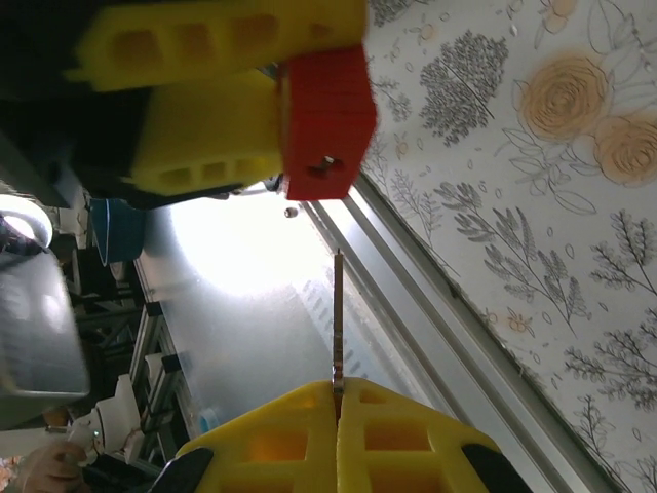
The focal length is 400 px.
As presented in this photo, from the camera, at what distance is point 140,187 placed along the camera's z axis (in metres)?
0.120

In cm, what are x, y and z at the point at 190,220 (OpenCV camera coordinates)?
(-21.0, -3.8, 59.5)

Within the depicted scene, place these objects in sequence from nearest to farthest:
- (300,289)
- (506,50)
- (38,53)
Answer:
(38,53) < (506,50) < (300,289)

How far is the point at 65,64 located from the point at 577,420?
9.70 inches

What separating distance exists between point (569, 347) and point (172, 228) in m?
0.606

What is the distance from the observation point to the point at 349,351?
0.334 metres

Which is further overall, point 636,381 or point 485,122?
point 485,122

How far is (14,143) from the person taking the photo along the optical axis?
0.308 ft

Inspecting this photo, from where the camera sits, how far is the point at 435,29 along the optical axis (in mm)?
243

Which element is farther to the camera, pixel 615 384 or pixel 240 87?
pixel 615 384

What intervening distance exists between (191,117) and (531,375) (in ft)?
0.685

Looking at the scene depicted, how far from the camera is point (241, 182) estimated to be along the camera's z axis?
13.8cm

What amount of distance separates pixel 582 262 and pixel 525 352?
5.9 cm

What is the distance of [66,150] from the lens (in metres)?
0.109

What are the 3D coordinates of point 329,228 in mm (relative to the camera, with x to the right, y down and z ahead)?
(-2, -15, 342)

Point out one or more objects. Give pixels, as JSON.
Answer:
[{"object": "thin metal key", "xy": [338, 308]}]

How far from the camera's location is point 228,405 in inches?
21.52

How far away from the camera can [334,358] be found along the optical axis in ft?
0.304
